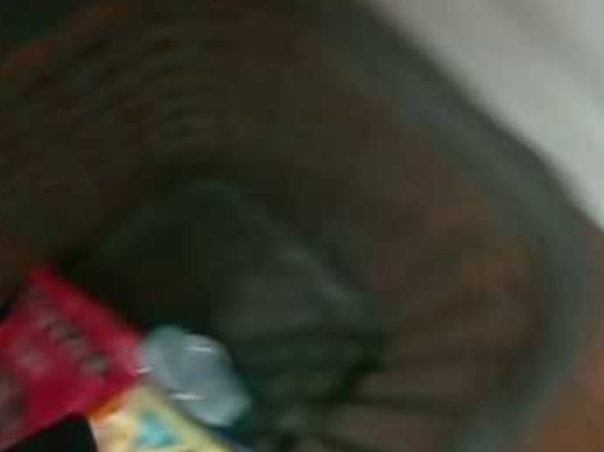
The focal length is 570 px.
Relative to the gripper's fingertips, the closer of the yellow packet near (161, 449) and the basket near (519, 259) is the yellow packet.
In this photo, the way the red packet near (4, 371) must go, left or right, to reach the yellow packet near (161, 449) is right.
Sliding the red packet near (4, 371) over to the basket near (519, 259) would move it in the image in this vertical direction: up.
